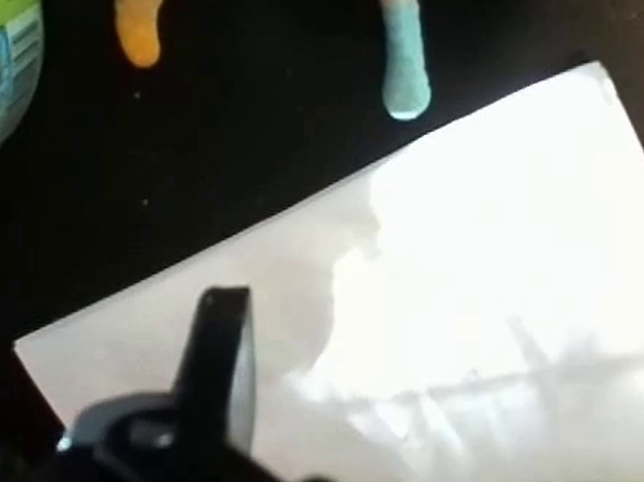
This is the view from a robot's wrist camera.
Could you estimate how far the surface at (481,223) is from the camera in cm? Use a full sentence.
From where the picture was taken, the surface at (481,223) is about 26.4 centimetres away.

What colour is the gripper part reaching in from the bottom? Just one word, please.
Black

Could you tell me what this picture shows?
A large white sheet, partly lit by bright light, lies on a dark surface with the rounded ends of an orange and a teal object above it, part of a green-labelled item at the left edge, and a gripper part at the bottom.

how far away is the square white paper napkin at (484,305) from the camera in this shot
I need it in cm. Use a full sentence.
The distance between the lens and the square white paper napkin at (484,305) is 27.2 centimetres.

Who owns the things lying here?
Can't tell from the photo.

